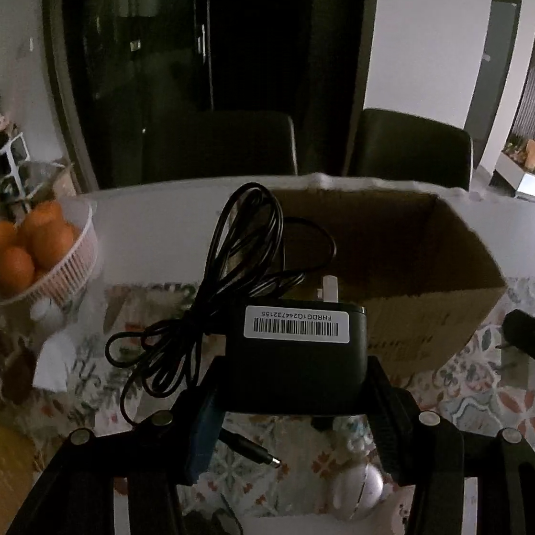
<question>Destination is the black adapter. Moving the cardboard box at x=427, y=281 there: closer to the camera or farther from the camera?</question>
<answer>closer</answer>
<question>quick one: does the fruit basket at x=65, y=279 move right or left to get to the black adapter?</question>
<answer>right</answer>
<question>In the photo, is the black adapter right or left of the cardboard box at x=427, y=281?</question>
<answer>left</answer>
